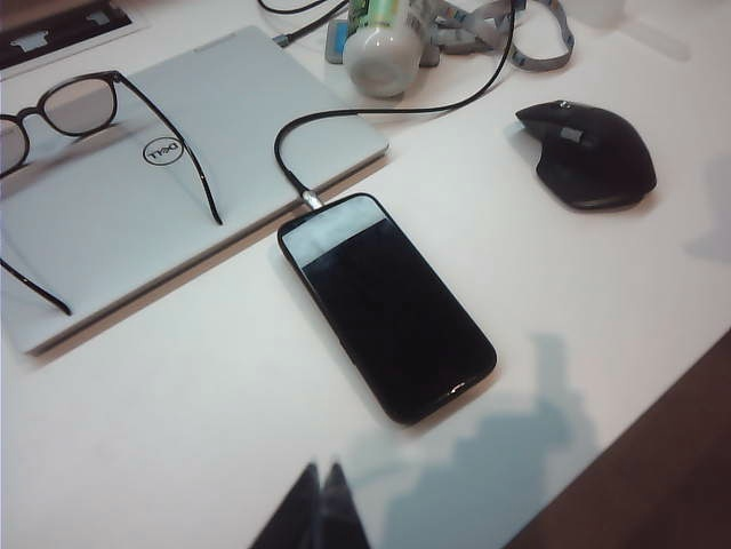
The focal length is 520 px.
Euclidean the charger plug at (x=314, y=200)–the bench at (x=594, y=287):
211 mm.
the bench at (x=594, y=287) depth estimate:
369 mm.
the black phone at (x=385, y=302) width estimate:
81 mm.
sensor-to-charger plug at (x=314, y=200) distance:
384 mm.
